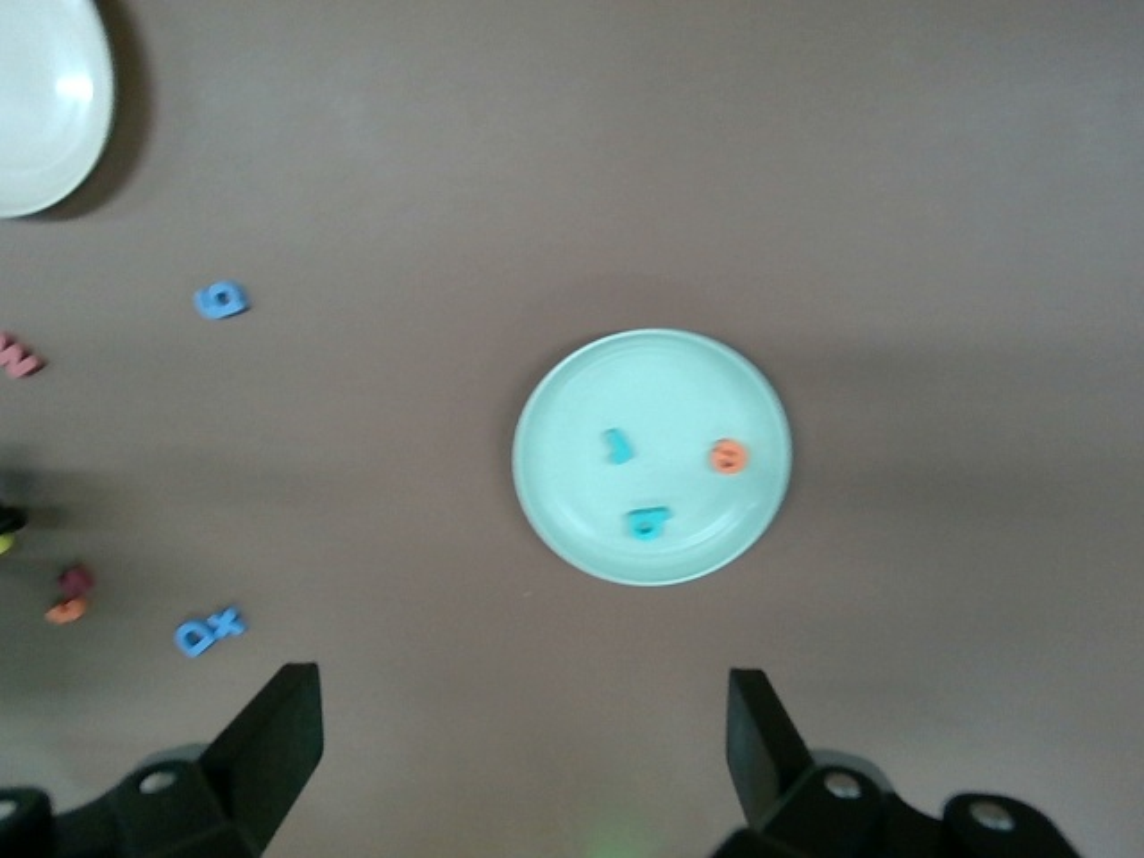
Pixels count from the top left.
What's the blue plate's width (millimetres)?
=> 202 millimetres
